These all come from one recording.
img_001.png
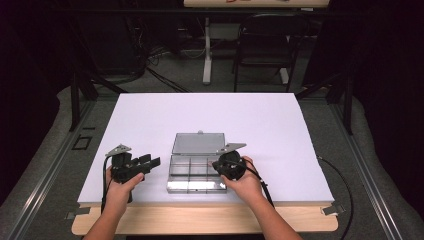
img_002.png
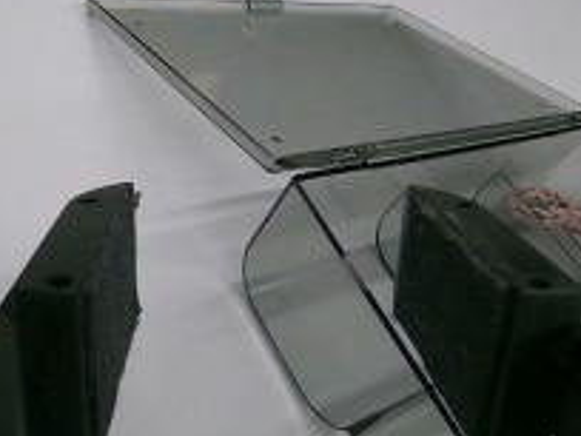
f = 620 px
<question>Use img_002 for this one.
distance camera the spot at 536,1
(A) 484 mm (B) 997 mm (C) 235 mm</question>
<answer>(A) 484 mm</answer>
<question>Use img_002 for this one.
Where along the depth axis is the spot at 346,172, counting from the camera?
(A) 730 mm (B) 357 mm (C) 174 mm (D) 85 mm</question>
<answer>(C) 174 mm</answer>
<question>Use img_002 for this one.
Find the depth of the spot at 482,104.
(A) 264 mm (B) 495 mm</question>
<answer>(A) 264 mm</answer>
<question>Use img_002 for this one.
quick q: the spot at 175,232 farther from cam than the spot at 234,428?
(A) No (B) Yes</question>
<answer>(B) Yes</answer>
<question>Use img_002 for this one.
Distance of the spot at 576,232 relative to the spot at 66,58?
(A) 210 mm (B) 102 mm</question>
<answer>(A) 210 mm</answer>
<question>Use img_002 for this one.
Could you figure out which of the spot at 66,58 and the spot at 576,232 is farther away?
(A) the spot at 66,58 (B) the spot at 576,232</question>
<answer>(B) the spot at 576,232</answer>
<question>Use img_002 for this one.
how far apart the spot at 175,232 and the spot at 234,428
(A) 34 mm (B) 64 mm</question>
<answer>(B) 64 mm</answer>
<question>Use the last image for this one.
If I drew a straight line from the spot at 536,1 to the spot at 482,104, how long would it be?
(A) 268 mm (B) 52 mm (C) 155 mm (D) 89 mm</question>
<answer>(A) 268 mm</answer>
